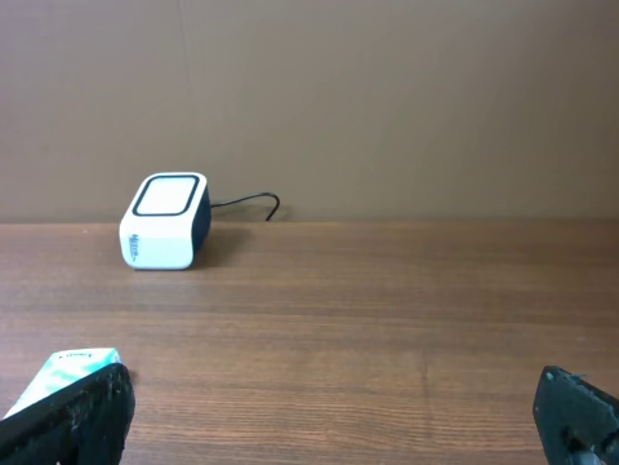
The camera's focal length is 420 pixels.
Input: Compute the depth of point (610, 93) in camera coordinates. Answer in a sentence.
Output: It's roughly 0.529 m from the lens.
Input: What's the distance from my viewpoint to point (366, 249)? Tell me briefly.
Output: About 0.543 m from the camera.
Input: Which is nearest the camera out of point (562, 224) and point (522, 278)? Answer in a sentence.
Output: Pretty sure it's point (522, 278).
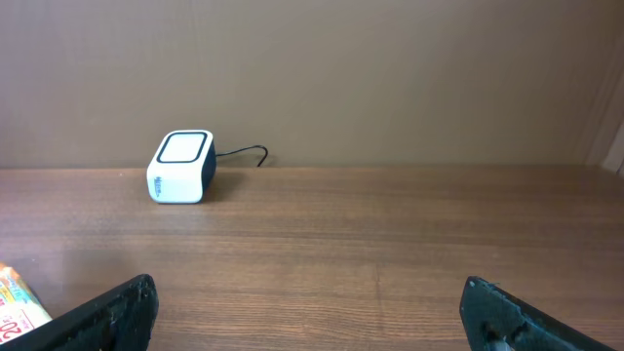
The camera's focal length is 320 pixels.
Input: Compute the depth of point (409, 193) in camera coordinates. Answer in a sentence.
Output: It's roughly 0.527 m from the lens.
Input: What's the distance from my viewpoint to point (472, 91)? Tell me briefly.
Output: About 0.571 m from the camera.
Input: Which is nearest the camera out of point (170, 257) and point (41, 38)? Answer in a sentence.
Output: Pretty sure it's point (170, 257).
